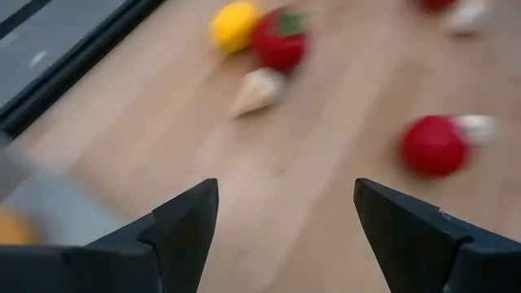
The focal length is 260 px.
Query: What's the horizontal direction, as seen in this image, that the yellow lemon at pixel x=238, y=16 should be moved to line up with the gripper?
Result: right
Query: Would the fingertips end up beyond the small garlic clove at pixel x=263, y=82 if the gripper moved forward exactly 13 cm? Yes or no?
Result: no
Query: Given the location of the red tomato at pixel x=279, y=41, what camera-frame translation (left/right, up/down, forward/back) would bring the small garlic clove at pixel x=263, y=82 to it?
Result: 1.7 cm to the right, 4.3 cm up, 0.6 cm back
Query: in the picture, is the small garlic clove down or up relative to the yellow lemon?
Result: down
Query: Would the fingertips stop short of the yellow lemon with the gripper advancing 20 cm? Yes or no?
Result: yes
